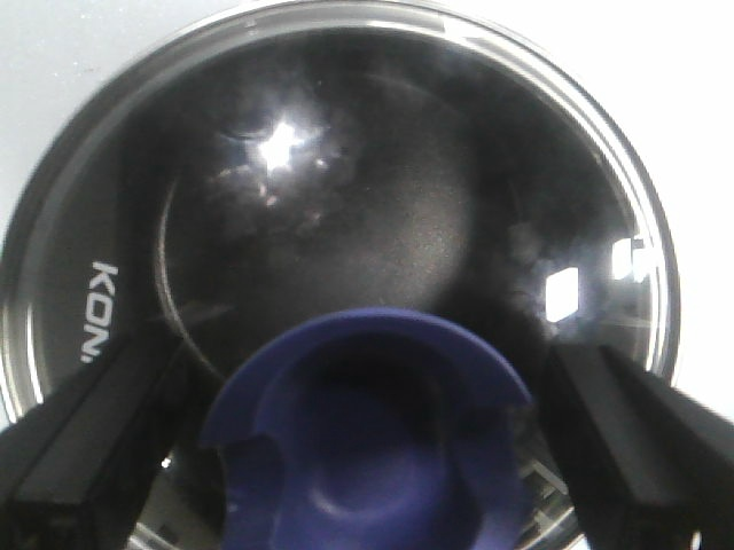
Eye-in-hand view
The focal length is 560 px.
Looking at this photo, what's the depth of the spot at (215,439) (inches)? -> Around 3.6 in.
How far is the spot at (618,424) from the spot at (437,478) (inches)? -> Around 1.4 in.
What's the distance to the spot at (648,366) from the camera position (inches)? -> Around 6.0 in.
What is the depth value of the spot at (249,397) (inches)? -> Around 3.6 in.
